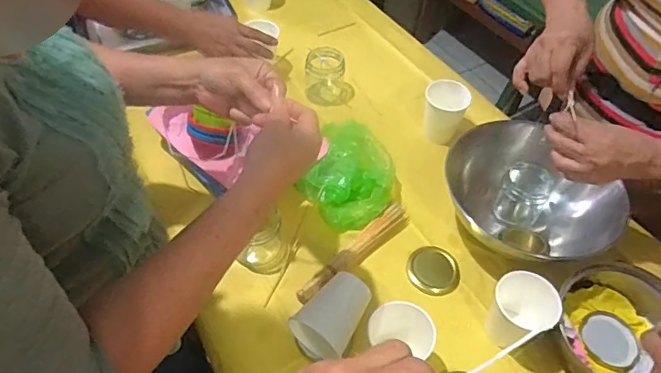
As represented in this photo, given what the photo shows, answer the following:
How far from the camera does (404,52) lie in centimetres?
93.5

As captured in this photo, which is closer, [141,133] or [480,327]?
[480,327]

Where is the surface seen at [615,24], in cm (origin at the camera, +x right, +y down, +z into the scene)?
(38.5, -21.8, 66.8)

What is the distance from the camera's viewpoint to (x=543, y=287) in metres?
0.570

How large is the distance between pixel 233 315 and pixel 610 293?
0.480m

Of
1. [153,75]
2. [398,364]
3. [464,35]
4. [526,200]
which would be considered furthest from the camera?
[464,35]

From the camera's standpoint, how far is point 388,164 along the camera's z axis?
74.5 cm

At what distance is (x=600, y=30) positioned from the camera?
67.7 centimetres

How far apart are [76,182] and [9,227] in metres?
0.073

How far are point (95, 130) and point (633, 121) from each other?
0.647 m

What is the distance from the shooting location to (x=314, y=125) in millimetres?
478

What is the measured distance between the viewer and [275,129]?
45.5cm

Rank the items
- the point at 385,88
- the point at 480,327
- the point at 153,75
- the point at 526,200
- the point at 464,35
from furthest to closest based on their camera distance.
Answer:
1. the point at 464,35
2. the point at 385,88
3. the point at 526,200
4. the point at 480,327
5. the point at 153,75

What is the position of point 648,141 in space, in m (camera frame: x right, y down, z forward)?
(0.361, -0.051, 0.561)

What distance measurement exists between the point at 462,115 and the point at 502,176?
0.391 ft

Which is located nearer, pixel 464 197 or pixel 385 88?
pixel 464 197

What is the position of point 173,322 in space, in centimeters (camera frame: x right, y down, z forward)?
(-11.6, 10.1, 36.5)

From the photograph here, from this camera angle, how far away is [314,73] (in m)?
0.826

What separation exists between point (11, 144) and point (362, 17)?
81.5cm

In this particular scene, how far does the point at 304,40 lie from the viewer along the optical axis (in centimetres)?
95.1

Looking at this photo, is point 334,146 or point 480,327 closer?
point 480,327

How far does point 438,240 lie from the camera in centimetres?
70.0

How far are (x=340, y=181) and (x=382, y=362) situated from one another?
455mm
